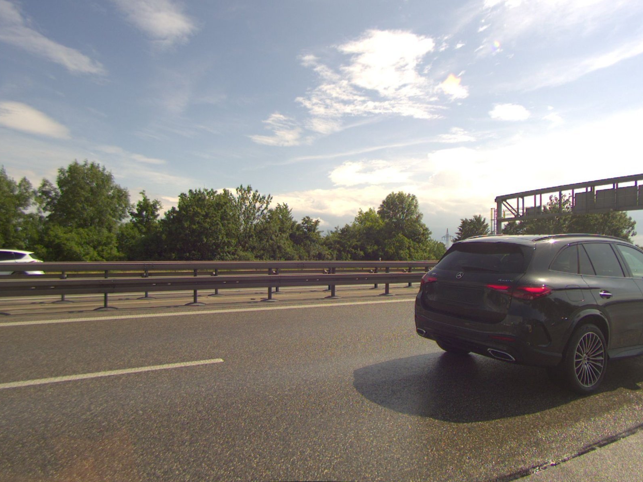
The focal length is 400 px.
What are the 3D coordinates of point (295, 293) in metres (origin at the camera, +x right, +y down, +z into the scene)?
(-0.78, 1.52, 12.02)

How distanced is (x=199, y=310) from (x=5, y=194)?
2967cm

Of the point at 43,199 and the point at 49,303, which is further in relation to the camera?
the point at 43,199

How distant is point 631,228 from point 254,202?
63.1 meters

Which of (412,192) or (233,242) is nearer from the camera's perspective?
(233,242)

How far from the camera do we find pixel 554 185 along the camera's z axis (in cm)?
4100

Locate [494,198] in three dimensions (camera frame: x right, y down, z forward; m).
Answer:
(20.39, -4.79, 47.18)

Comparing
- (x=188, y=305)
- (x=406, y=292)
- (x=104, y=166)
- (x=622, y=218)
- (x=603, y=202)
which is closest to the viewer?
(x=406, y=292)

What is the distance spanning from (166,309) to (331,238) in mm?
36853

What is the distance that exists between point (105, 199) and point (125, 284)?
2859cm

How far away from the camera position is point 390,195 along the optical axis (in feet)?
156

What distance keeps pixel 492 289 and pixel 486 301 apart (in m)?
0.13

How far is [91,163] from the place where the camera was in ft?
111

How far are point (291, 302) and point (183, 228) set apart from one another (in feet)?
82.1

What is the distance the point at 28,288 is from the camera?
793 cm

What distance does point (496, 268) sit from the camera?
3984 millimetres

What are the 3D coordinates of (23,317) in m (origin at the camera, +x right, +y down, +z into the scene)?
(-5.64, 1.39, 7.36)

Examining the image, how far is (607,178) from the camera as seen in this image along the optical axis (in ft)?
120

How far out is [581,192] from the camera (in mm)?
39730

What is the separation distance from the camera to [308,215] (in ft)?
141

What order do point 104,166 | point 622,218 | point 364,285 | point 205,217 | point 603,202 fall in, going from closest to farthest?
point 364,285 < point 205,217 < point 104,166 < point 603,202 < point 622,218

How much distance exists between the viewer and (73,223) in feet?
105

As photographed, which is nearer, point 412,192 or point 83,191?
point 83,191
